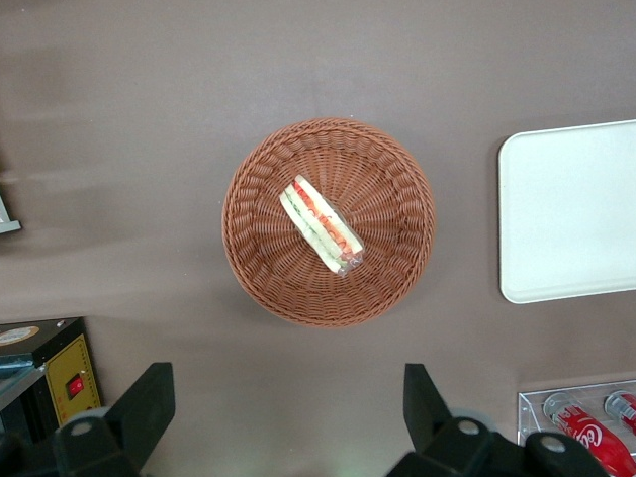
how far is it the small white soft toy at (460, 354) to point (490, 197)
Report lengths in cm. Can't see any small white soft toy.
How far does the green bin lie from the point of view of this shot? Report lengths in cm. No green bin visible.
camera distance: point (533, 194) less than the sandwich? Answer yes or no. No.
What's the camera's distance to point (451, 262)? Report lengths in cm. 60.9
